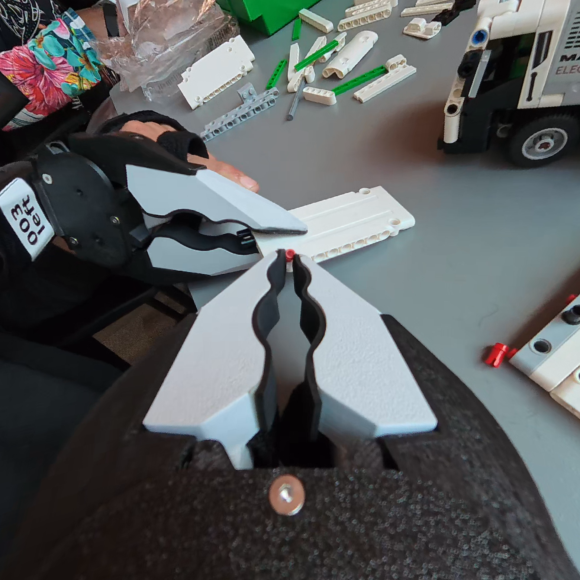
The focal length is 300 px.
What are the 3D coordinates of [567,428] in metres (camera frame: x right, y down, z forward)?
(0.102, 0.051, 0.110)

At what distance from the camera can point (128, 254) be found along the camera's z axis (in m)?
0.194

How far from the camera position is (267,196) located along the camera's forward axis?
23.7 cm

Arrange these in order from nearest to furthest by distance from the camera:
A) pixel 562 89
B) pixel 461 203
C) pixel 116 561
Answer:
pixel 116 561 → pixel 562 89 → pixel 461 203

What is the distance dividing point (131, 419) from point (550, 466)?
13.9 centimetres

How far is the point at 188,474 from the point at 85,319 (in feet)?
1.127

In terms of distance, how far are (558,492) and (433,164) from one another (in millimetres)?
175

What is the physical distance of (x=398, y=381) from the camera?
73 millimetres

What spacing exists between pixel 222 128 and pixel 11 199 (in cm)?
20.6

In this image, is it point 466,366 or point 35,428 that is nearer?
point 466,366

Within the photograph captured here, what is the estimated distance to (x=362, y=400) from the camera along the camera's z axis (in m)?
0.069

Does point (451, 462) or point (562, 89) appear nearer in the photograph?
point (451, 462)

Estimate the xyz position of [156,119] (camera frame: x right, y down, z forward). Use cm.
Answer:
(-10.0, -12.8, 22.5)

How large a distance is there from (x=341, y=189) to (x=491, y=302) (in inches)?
4.70

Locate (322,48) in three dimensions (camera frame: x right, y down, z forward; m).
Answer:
(0.033, -0.243, 0.299)

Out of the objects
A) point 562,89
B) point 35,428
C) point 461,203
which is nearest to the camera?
point 562,89

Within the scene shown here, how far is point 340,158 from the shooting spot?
226 mm

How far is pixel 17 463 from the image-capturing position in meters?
0.181

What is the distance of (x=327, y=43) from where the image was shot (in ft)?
1.068

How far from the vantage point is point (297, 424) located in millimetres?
146

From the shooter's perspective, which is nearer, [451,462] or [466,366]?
[451,462]

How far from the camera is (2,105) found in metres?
0.400

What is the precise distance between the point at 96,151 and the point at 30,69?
2.119 ft
